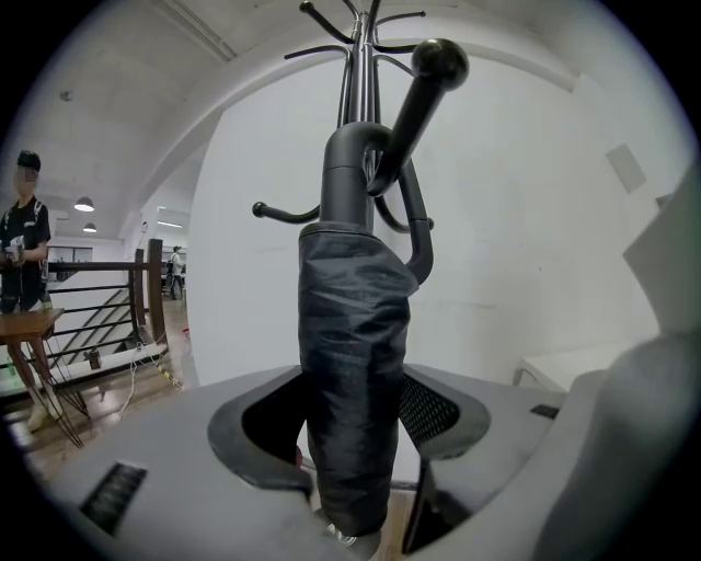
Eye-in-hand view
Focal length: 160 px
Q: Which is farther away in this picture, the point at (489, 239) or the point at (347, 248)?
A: The point at (489, 239) lies farther out.
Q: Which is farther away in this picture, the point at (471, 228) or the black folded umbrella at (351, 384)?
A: The point at (471, 228) lies farther out.
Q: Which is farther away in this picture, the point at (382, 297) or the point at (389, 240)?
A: The point at (389, 240) lies farther out.
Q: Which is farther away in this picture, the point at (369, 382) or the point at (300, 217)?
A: The point at (300, 217) lies farther out.
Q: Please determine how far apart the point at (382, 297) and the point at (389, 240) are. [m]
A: Around 0.389 m.
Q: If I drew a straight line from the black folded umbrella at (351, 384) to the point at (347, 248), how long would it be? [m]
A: About 0.069 m, straight-line.
